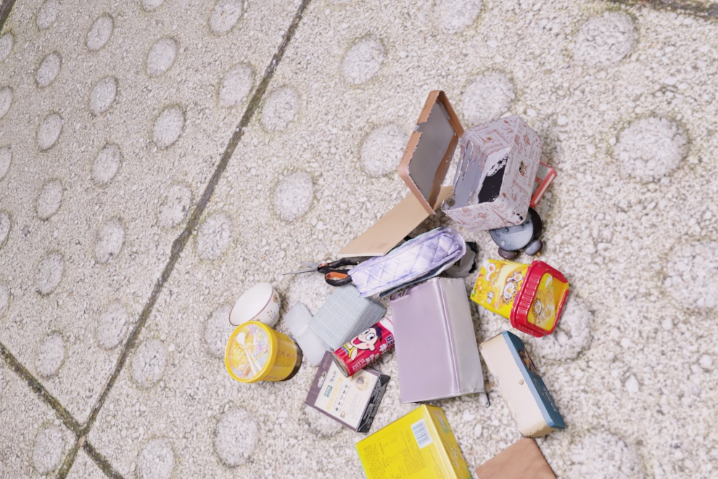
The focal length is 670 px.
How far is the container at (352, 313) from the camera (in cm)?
125.7
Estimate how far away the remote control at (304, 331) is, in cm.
133.2
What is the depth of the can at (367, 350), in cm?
120.6
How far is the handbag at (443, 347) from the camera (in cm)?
114.3
